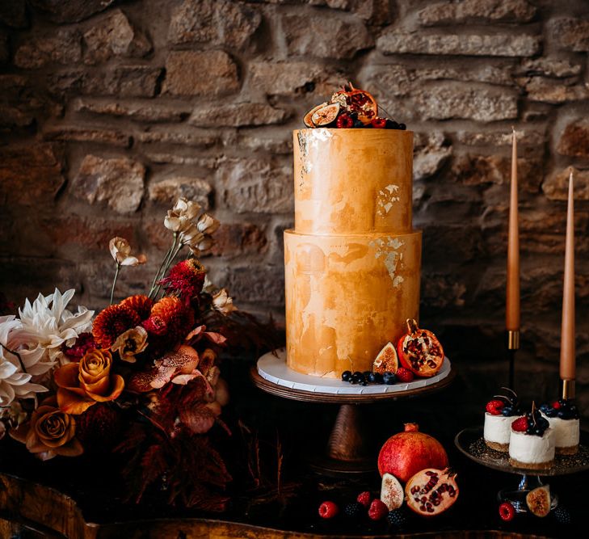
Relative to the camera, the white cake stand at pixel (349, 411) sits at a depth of 1.3 m.
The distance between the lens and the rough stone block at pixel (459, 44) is 1.5 m.
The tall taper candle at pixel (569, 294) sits 1.3 m from the camera.
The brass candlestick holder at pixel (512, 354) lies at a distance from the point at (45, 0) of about 0.9 m.
